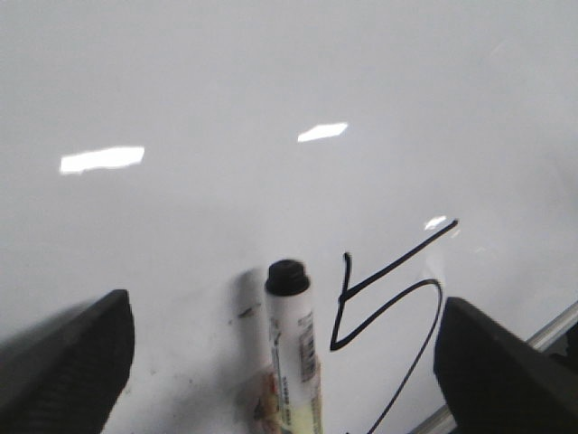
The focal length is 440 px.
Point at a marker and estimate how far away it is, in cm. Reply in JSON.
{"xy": [293, 344], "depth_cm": 16.5}
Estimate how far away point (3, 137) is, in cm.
11.3
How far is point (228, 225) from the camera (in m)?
0.16
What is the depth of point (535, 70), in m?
0.27
